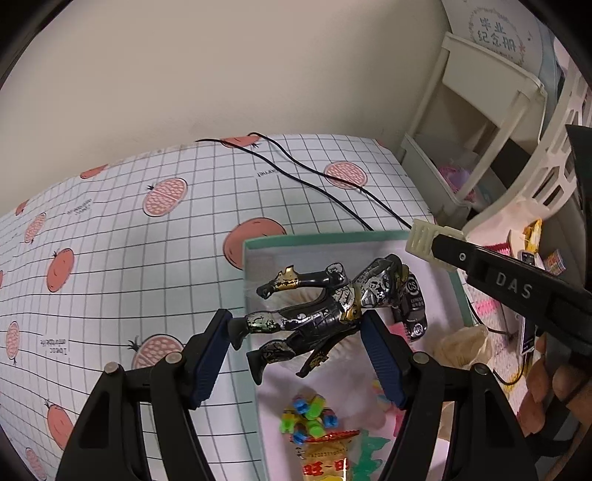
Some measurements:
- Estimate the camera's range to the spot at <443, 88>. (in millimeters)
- 303 millimeters
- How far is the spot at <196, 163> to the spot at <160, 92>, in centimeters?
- 16.3 centimeters
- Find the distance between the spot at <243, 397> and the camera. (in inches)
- 6.4 inches
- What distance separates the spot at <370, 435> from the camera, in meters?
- 0.148 meters
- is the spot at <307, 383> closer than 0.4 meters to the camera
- yes
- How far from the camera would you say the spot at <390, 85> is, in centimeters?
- 31.9 centimeters
